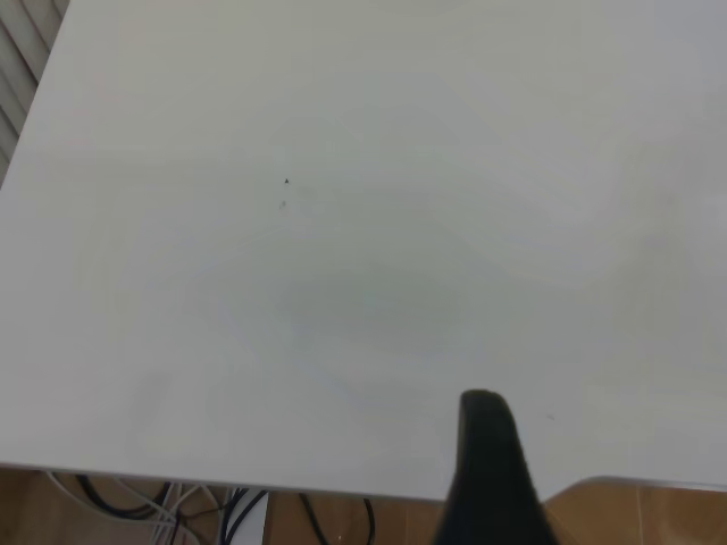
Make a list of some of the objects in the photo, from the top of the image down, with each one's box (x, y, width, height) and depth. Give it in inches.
- white radiator: [0, 0, 69, 185]; 26.2 in
- black cable: [76, 475, 94, 45]; 65.3 in

